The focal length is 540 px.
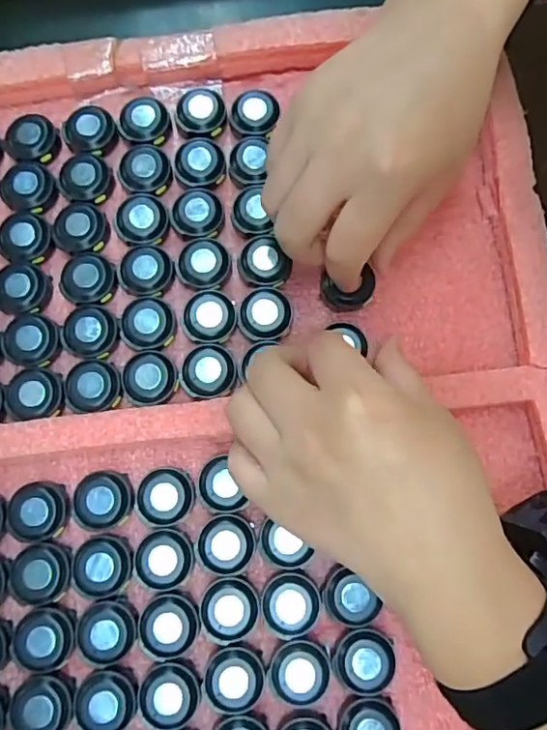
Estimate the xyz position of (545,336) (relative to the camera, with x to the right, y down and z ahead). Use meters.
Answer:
(0.145, -0.015, 0.287)

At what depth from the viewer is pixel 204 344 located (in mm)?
293

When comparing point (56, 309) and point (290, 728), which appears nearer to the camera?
point (290, 728)

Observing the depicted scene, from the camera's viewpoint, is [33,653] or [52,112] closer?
[33,653]

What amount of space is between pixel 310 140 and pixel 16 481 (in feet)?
0.749

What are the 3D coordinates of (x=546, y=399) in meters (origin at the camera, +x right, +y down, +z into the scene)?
(0.142, 0.018, 0.282)

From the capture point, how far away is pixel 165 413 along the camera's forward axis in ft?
0.925

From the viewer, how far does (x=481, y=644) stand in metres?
0.201

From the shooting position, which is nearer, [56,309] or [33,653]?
[33,653]

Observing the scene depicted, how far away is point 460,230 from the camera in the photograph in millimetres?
314

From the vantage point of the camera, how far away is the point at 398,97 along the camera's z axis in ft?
0.741

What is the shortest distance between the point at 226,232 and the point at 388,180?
11.6cm

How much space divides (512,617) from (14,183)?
328 mm

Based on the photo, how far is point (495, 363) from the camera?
0.986 ft

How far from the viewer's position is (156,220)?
30.3 cm

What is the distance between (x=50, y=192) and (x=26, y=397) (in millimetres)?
119

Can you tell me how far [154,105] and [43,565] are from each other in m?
0.260

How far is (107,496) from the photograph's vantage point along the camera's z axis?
0.275m

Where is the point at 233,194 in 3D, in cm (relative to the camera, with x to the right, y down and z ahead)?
(-2.4, -10.1, 31.7)

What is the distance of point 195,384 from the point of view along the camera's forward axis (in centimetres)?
28.7

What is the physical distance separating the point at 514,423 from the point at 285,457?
144 mm
